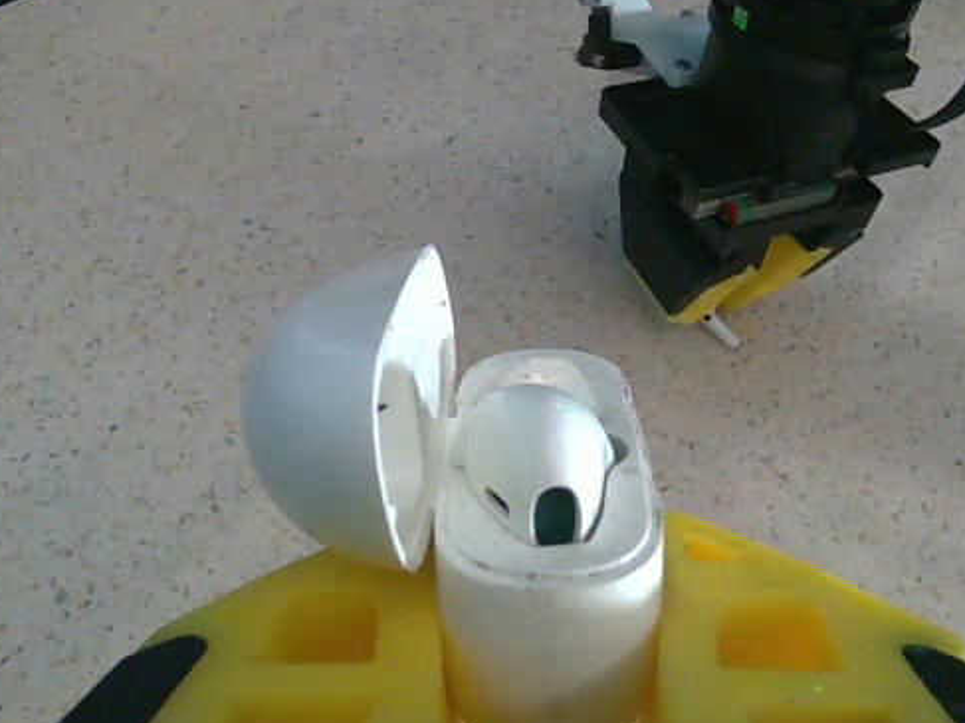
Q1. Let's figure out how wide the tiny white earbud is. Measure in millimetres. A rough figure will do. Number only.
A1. 14

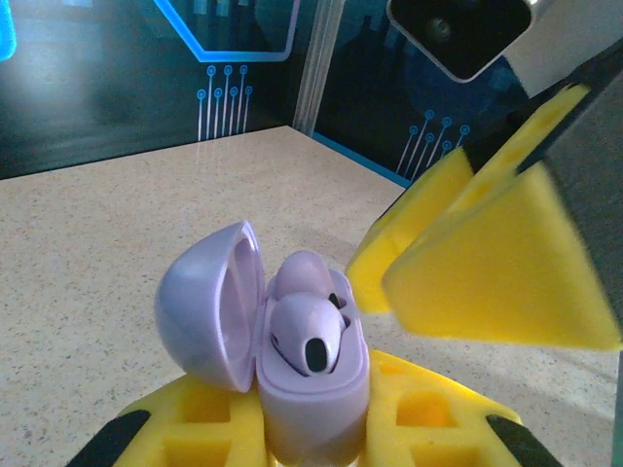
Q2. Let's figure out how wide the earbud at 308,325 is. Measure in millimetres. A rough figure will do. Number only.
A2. 13

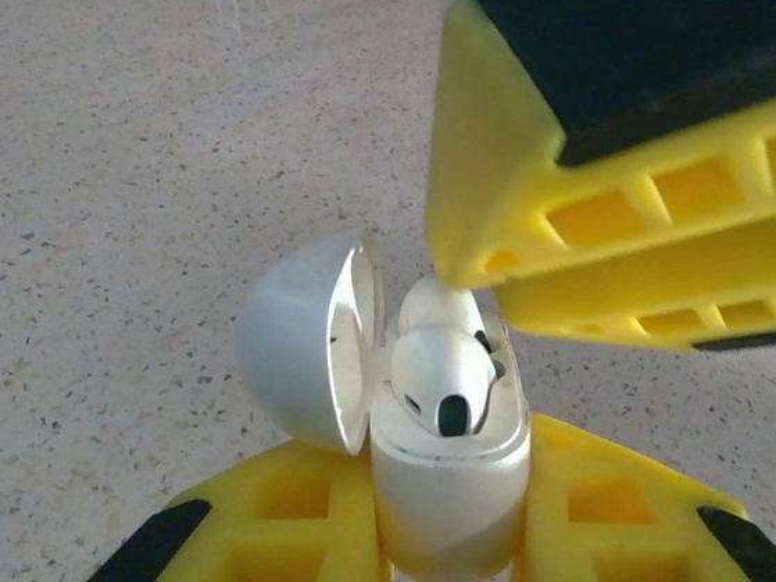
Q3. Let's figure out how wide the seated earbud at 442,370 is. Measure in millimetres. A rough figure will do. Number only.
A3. 13

